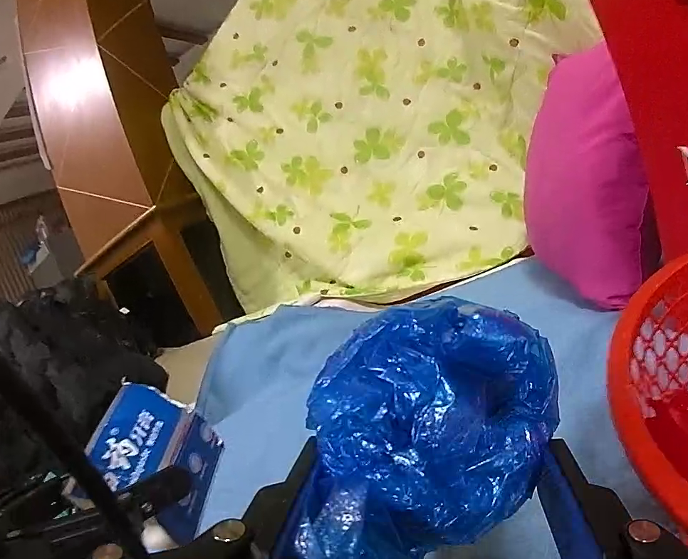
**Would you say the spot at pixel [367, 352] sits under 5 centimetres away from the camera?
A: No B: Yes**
A

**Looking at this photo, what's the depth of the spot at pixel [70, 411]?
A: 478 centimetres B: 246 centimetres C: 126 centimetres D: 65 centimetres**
D

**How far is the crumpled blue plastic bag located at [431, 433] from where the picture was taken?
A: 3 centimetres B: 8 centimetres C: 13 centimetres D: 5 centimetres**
B

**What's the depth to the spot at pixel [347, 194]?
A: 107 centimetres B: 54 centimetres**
A

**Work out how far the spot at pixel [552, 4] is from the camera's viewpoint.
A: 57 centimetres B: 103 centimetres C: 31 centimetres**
A

